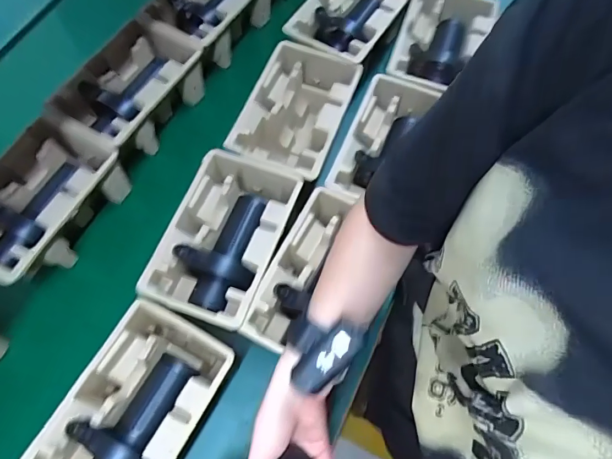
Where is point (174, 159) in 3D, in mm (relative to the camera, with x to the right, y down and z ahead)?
(-240, -127, 782)

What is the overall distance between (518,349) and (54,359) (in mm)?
832

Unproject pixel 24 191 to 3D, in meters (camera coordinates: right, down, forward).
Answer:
(-0.407, -0.054, 0.617)

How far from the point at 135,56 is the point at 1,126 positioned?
108.0 centimetres

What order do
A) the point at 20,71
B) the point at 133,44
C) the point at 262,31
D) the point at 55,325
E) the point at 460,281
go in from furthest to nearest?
the point at 20,71 > the point at 262,31 > the point at 55,325 > the point at 133,44 > the point at 460,281

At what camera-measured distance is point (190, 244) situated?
0.569m

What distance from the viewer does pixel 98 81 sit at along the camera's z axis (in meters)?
0.683

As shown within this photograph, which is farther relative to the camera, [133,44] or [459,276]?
[133,44]

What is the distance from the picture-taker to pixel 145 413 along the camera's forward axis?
0.502m

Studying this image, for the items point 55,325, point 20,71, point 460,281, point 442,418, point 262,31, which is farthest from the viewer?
point 20,71

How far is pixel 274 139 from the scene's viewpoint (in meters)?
0.677

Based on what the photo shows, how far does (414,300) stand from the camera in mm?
476

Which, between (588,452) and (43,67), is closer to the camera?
(588,452)

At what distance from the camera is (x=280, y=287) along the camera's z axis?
545mm

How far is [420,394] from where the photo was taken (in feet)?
1.254

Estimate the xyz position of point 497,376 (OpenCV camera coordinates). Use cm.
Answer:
(11.8, 9.0, 26.3)

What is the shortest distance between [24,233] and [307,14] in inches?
21.29

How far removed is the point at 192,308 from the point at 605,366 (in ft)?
1.432

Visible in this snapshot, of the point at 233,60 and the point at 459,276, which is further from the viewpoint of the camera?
the point at 233,60

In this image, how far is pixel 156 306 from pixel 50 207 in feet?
0.710

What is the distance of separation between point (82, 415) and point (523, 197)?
50.4cm

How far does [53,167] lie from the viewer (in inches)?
24.91

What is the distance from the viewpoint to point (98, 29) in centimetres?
142.1
